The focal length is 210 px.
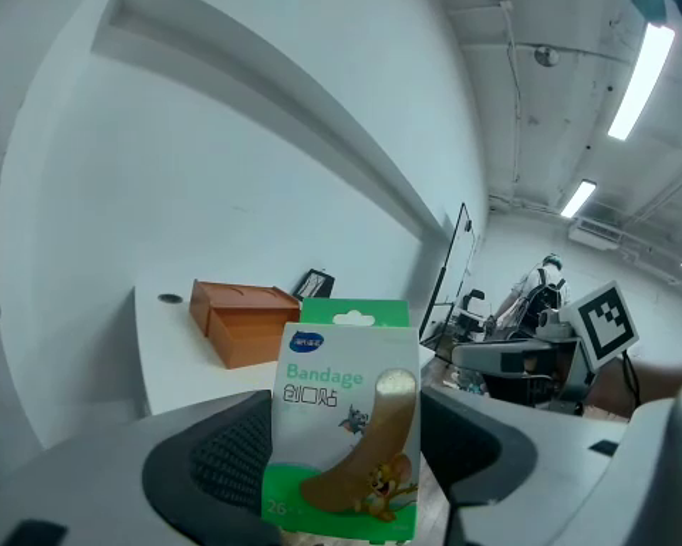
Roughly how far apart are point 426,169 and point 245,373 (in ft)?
5.20

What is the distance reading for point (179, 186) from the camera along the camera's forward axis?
53.9cm

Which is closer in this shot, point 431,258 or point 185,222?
point 185,222

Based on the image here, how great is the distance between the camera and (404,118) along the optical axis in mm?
1018

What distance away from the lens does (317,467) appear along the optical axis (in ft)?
0.24

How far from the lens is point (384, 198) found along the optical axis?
4.469 feet

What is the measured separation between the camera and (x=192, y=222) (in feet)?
1.96

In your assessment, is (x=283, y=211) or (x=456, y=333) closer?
(x=283, y=211)

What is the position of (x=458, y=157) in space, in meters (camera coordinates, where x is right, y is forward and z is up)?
(1.177, 1.896, 1.195)

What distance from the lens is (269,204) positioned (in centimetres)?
78.7

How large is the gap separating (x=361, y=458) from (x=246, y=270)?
0.81 m

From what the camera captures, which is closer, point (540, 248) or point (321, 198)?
point (321, 198)

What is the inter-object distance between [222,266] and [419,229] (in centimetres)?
173.7

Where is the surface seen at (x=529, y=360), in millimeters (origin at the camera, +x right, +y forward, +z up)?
(183, 157, -82)

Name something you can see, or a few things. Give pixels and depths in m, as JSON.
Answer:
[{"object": "green-and-white bandage package", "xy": [345, 410], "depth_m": 0.083}]

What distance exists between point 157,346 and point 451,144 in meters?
2.30

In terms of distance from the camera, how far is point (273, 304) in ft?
1.80

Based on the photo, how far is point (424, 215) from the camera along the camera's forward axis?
1778mm
